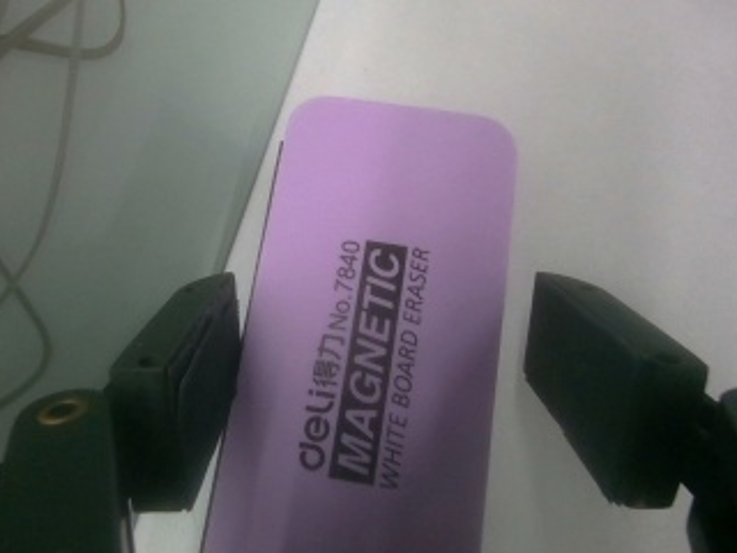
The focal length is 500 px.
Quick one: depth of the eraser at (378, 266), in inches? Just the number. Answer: 4.0
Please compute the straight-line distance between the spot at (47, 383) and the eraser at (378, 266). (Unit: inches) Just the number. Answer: 2.6
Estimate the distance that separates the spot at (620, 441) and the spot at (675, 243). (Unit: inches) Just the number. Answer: 3.3
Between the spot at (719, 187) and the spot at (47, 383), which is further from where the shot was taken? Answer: spot at (719, 187)
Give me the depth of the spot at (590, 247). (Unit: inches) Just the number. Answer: 5.3
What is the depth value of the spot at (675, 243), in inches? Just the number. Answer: 5.4
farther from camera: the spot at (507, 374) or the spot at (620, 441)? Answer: spot at (507, 374)
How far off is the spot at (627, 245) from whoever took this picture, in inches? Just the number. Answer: 5.3
